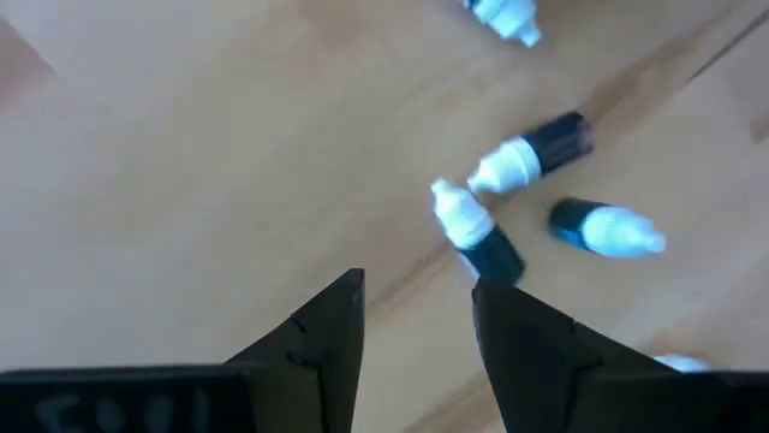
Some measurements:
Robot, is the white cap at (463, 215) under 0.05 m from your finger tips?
Yes
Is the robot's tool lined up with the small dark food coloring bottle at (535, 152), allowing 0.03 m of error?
No
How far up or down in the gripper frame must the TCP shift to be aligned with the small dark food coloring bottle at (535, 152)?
Up: 3.2 cm
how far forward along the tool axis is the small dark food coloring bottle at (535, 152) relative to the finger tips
Around 3.4 cm
